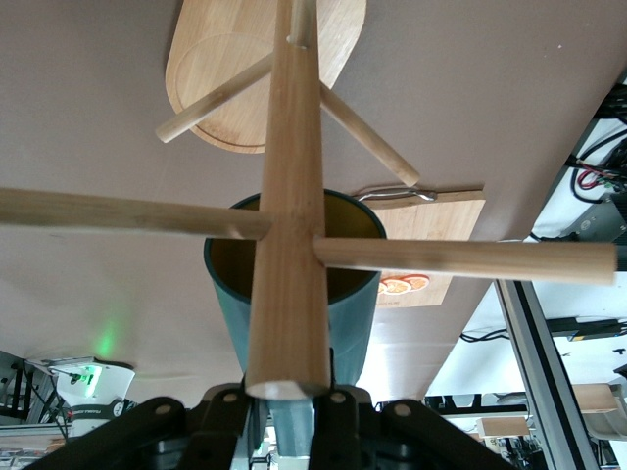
What's the range from the camera to the cup at (353, 313)?
=> roughly 15.8 cm
The surface at (575, 179) or the surface at (164, 309), which one's closer?
=> the surface at (575, 179)
Identify whichever of the surface at (191, 150) and the surface at (390, 80) lies farther from the camera.
=> the surface at (191, 150)
Is the surface at (107, 181) at a shallower depth than the surface at (498, 328)? Yes or no?
=> yes
Give me the depth of the surface at (321, 418).
=> roughly 10.5 cm
Distance from the surface at (390, 80) to the cup at (353, 313)?
=> roughly 26.7 cm
